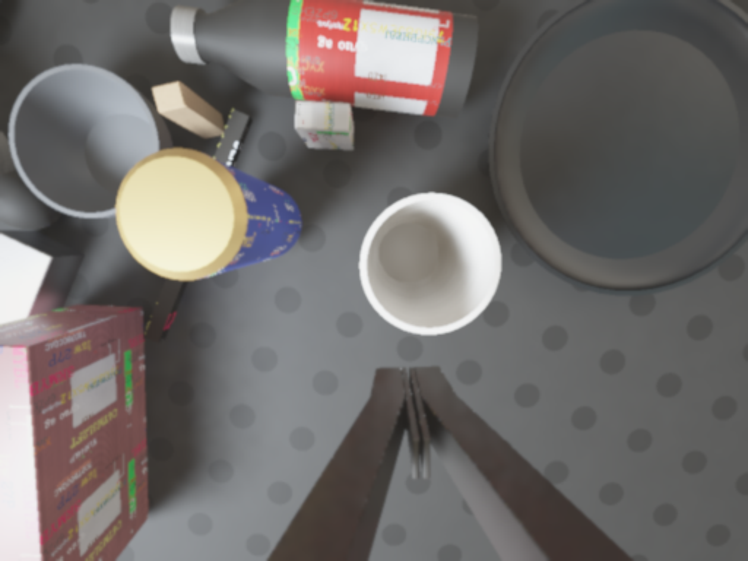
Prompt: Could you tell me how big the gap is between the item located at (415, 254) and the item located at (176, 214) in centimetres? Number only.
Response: 5

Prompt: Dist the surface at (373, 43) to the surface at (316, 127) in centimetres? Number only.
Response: 6

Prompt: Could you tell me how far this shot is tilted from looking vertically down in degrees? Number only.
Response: 7

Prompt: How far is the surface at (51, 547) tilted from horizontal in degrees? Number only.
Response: 90

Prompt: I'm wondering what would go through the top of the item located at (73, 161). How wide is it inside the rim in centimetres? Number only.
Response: 8

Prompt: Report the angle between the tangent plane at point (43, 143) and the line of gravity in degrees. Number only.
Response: 14

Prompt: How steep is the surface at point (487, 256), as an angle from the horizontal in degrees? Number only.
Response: 89

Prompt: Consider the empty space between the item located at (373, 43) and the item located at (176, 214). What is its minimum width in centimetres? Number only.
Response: 6

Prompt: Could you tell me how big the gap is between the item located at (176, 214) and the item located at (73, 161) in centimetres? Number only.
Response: 4

